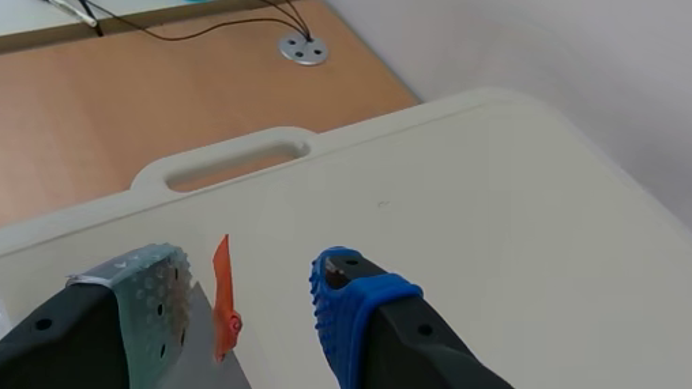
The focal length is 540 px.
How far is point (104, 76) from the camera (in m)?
0.693
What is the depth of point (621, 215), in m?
0.373
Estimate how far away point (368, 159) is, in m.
0.367
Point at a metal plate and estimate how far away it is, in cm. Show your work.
Location: (307, 52)
Opposite edges: (278, 44), (328, 53)
Apparent size = √((328 - 278)² + (53 - 44)²) = 51 px
True size ≈ 7.4 cm
Distance from the camera = focal length · true size / apparent size = 540 · 7.4 / 51 = 78.4 cm
